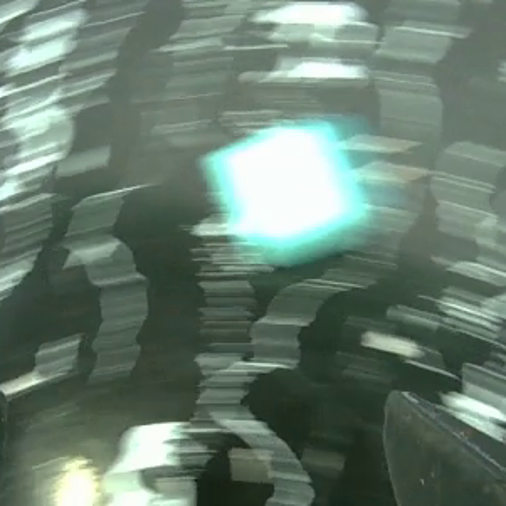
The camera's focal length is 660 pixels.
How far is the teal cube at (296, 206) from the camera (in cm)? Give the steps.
Physical size ≈ 4.9 cm
Endpoints: (262, 130), (318, 254)
Apparent size = √((318 - 262)² + (254 - 130)²) = 136 px
Depth = focal length · physical size / apparent size = 660 · 4.9 / 136 = 23.8 cm
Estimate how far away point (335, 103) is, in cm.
26.6
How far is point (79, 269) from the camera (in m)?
0.258
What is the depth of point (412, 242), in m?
0.243
